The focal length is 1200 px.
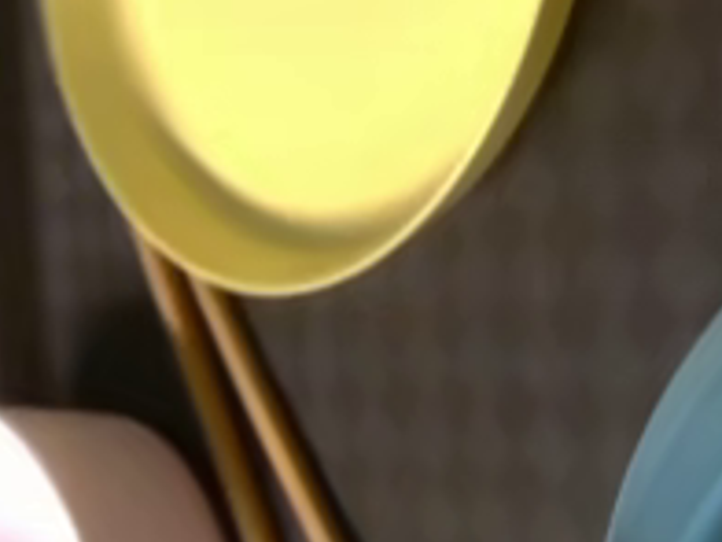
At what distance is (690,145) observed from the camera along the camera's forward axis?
0.684 ft

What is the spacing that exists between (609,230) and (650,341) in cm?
2.3

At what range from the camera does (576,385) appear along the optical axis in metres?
0.234

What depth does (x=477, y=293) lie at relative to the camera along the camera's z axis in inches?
9.97

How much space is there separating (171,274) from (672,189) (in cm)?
16.1

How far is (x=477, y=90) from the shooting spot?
0.240m

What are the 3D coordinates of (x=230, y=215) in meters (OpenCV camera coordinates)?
(-0.030, -0.014, 0.303)

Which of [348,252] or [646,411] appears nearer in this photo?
[646,411]

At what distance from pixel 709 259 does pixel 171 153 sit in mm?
159

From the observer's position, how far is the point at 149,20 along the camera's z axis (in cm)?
32.8

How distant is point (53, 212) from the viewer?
1.281ft

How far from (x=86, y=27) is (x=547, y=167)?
0.152m

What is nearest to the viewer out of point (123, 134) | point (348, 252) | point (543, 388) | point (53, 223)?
point (543, 388)

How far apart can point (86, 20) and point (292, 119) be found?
0.252ft

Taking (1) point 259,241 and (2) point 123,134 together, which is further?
(2) point 123,134

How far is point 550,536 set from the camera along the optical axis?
0.243 meters

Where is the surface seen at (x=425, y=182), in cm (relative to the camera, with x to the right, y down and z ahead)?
(1.4, -1.8, 25.1)

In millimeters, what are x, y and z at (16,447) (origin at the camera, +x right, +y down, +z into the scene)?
(-88, 47, 335)

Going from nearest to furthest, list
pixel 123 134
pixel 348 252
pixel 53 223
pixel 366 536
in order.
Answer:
pixel 348 252, pixel 366 536, pixel 123 134, pixel 53 223

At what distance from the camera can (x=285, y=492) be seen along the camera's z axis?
0.312 meters

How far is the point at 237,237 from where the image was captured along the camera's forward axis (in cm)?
29.7

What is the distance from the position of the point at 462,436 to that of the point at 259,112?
3.74 inches

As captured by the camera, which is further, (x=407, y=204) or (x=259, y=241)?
(x=259, y=241)
